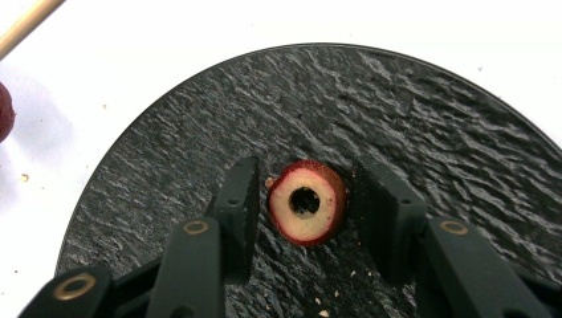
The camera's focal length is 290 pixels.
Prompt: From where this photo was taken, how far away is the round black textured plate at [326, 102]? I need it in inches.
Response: about 5 in

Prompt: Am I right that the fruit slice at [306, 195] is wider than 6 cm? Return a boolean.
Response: false

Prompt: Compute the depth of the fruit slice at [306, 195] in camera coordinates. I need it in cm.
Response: about 10 cm

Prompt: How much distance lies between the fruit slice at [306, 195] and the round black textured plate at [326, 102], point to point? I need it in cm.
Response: about 4 cm

